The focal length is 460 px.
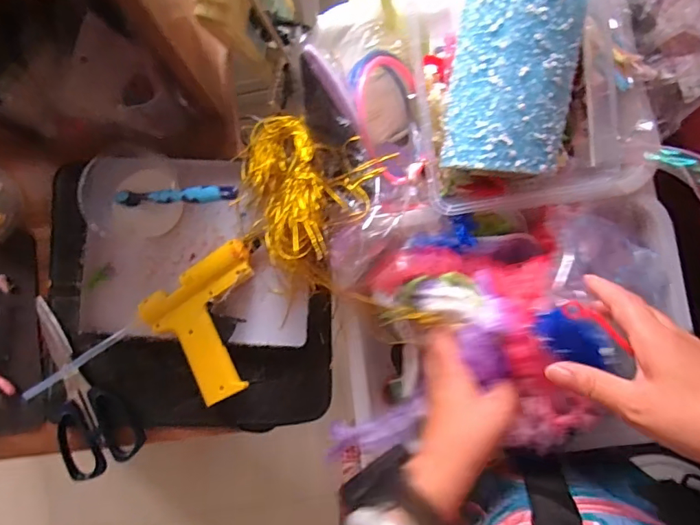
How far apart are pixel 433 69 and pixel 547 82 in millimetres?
115

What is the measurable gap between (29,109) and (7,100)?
0.83 inches

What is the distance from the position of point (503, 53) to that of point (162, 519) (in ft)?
4.46

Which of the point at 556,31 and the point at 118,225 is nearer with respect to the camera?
the point at 556,31

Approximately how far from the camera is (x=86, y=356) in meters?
0.45

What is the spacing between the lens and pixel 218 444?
3.801ft

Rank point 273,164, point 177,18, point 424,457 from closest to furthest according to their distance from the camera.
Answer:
point 424,457 < point 177,18 < point 273,164

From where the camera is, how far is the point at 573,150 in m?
0.46

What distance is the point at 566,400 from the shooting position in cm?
38.0

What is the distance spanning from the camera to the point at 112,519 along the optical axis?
1.23 m

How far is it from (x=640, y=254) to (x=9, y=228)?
62.6 centimetres

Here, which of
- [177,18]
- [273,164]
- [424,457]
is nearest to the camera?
[424,457]

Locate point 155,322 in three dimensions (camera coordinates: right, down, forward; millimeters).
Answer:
(-185, 57, 425)

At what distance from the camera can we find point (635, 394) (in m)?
0.30

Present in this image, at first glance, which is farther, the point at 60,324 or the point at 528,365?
the point at 60,324

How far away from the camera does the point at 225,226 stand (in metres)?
0.47

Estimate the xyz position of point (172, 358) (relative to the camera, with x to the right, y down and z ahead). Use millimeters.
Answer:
(-177, 95, 445)

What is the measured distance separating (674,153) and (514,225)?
0.15 metres

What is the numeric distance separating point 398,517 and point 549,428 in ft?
0.47

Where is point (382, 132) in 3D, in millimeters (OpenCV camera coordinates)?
(36, -146, 519)

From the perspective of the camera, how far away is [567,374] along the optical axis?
325 millimetres

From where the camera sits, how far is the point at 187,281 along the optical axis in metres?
0.43

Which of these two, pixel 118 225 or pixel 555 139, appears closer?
pixel 555 139
